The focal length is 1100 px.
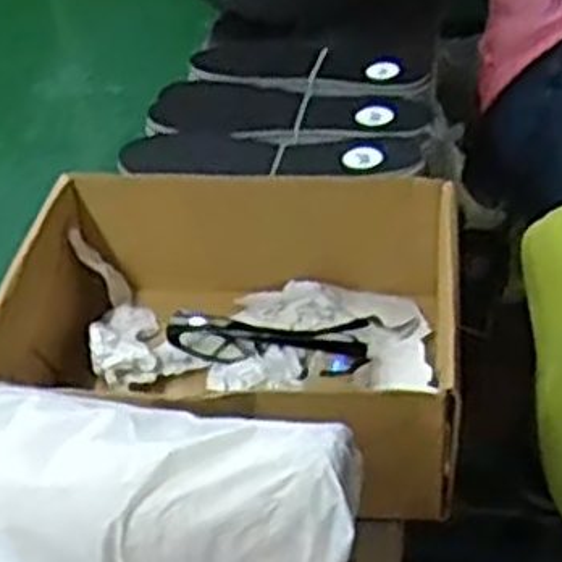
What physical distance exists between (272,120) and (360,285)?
14.2cm

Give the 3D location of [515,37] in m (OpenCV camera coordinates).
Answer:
(0.235, -0.242, 1.108)

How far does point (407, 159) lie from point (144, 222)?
189 millimetres

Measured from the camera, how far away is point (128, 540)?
47.4 centimetres

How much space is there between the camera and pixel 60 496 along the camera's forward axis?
1.549 ft

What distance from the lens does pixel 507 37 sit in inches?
44.10

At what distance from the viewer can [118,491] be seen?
0.47 m

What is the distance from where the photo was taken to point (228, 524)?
472 millimetres

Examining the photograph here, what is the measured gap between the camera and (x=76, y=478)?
1.556 feet

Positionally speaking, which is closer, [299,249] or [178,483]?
[178,483]

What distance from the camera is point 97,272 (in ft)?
2.48

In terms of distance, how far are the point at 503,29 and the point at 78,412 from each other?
754 mm

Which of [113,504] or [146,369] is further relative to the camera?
[146,369]

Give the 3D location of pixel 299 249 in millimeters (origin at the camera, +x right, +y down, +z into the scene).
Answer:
(13, -22, 779)

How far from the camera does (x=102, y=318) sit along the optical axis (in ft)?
2.45

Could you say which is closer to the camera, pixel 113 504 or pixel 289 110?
pixel 113 504

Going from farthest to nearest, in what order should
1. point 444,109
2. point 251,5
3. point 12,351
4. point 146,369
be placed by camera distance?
1. point 444,109
2. point 251,5
3. point 146,369
4. point 12,351

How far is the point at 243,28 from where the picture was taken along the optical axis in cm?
113.5

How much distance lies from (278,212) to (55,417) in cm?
30.0

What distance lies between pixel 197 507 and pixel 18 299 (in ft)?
0.80

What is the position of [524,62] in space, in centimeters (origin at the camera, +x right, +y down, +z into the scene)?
(24.4, -21.9, 111.0)

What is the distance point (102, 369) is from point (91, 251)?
0.10 m

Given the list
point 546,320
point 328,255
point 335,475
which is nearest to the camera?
point 335,475
